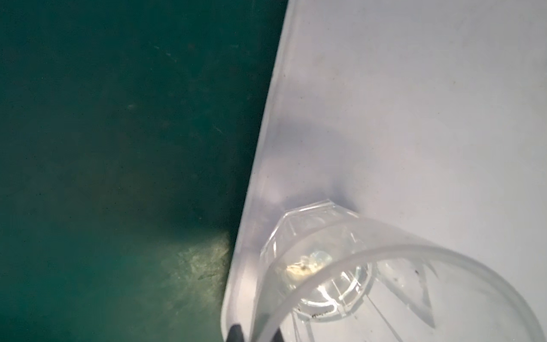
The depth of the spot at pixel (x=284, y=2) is 0.147 metres.
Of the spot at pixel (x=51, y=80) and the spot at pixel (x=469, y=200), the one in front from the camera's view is the spot at pixel (x=51, y=80).
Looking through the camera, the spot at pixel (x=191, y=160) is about 0.151 metres away.
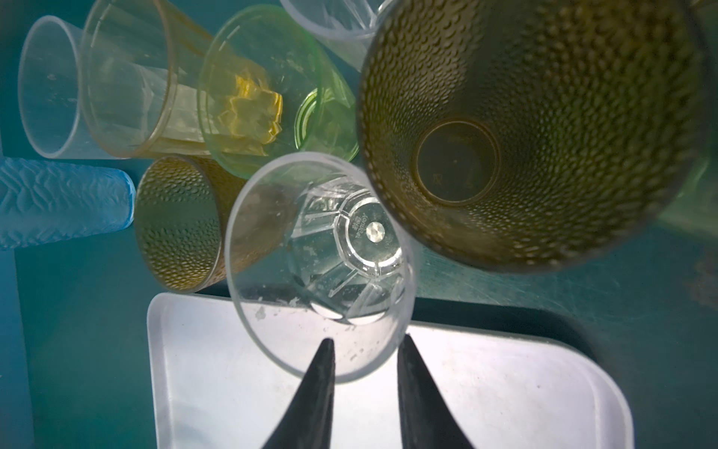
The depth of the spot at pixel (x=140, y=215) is 0.150 metres.
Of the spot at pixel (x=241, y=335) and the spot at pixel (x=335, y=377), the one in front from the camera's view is the spot at pixel (x=335, y=377).
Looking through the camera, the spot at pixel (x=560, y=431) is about 0.141 metres away.
